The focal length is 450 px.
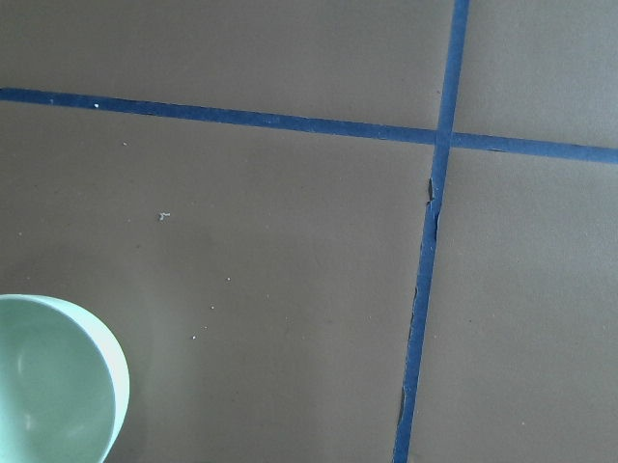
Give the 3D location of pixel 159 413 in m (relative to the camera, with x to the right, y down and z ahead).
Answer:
(-0.114, 0.139, 0.339)

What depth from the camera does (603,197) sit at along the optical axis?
303 millimetres

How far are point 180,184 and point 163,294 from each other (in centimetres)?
8.3

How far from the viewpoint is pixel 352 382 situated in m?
0.324

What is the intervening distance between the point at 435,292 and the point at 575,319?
9.8 centimetres

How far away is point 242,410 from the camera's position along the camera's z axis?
13.06 inches

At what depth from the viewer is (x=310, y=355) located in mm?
325

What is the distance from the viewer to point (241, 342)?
0.329 m

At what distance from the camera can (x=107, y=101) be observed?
328mm

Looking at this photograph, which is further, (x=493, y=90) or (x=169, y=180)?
(x=169, y=180)

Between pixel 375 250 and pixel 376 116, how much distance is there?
0.094 metres

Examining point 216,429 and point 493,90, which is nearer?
point 493,90

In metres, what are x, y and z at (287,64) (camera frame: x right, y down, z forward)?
(-0.016, -0.118, 0.316)

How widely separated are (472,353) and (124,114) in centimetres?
30.5

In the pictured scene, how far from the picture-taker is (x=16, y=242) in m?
0.340

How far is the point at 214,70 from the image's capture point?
0.320m

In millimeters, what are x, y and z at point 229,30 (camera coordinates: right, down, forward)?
(-58, -143, 318)

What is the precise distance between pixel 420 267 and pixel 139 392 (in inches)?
9.08

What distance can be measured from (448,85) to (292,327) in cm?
20.3

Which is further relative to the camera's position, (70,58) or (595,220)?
(70,58)

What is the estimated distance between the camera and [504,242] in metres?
0.310
